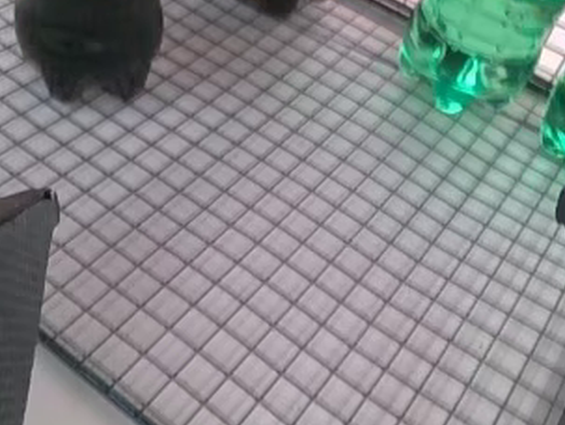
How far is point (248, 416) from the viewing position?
0.798ft

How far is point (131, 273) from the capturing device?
269 millimetres

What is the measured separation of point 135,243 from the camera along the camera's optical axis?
277mm

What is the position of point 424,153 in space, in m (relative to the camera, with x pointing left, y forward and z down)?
(-0.065, 0.345, -0.028)

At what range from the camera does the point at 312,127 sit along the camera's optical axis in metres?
0.34

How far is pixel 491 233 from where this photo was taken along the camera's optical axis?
1.049ft

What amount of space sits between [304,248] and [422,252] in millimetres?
49

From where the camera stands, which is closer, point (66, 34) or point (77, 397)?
point (77, 397)

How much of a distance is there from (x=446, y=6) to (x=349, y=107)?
67mm

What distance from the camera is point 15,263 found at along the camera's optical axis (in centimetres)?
8.4

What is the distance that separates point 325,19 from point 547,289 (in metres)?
0.18

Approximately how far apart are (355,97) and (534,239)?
106 mm

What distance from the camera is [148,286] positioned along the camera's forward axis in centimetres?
26.7

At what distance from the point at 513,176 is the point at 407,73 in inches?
3.03

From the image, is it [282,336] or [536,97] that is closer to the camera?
[282,336]

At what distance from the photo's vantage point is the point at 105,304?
258mm

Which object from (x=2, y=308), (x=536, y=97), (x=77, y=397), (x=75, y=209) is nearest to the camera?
(x=2, y=308)

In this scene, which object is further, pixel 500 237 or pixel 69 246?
pixel 500 237

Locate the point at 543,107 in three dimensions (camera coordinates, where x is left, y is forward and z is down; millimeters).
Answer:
(-134, 382, -55)

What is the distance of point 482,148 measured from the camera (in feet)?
1.17

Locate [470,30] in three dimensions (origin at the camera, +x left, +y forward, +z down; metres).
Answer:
(-0.081, 0.318, -0.079)

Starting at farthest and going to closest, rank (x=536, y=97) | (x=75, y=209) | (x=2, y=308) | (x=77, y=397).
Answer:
(x=536, y=97)
(x=75, y=209)
(x=77, y=397)
(x=2, y=308)

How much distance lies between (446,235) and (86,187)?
0.489ft
